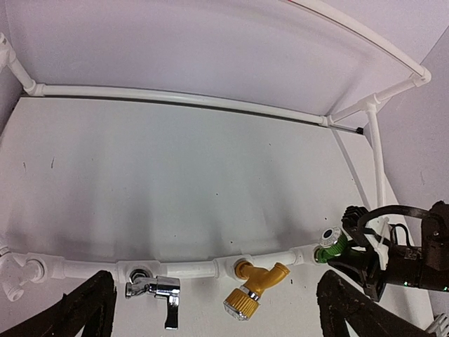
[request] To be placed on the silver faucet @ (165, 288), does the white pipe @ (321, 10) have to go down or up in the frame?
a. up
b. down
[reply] b. down
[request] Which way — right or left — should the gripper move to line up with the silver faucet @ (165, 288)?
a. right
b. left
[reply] b. left
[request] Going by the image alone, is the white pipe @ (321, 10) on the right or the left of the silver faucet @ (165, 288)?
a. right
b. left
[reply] a. right
